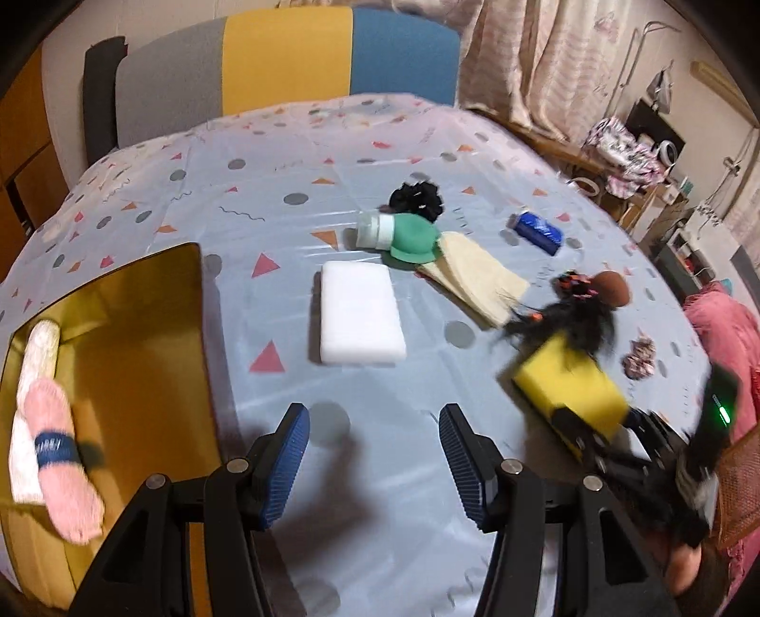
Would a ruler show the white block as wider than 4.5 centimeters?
yep
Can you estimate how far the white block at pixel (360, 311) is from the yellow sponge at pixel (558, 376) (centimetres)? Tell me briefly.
Straight-line distance, the yellow sponge at pixel (558, 376) to the white block at pixel (360, 311): 16.7 centimeters.
